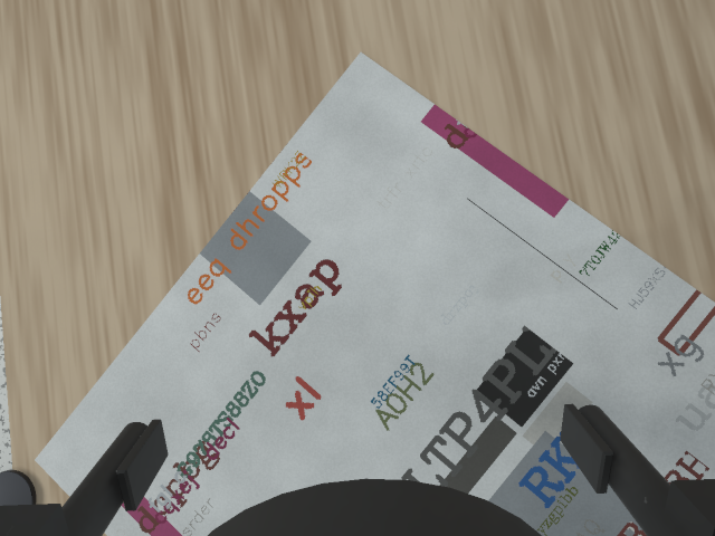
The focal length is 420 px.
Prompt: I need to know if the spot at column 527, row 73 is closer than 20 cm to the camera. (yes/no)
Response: yes

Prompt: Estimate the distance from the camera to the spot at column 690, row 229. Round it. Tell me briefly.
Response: Roughly 15 cm.

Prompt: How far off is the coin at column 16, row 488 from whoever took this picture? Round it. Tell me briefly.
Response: Estimated at 17 cm.

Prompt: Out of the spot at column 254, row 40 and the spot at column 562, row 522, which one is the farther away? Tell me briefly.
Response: the spot at column 254, row 40

